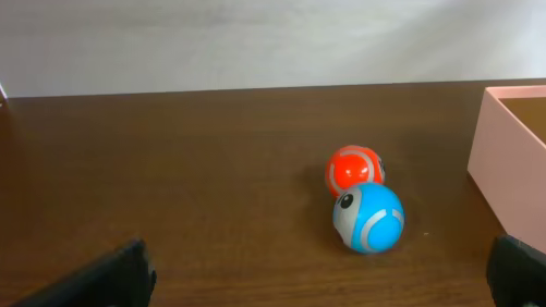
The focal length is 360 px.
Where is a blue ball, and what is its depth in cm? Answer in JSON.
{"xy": [367, 213], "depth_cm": 27.5}
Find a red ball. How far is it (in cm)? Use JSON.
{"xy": [355, 168], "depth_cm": 32.8}
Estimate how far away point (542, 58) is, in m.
0.615
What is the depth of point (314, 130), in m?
0.492
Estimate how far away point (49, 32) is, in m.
0.571
